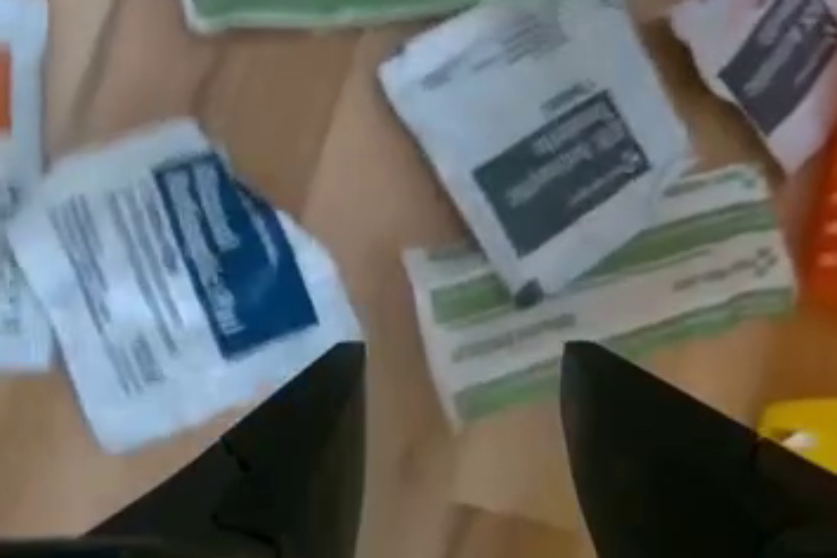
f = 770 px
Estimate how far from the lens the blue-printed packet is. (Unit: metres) 0.131 m
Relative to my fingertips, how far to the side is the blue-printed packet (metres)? 0.049 m to the left
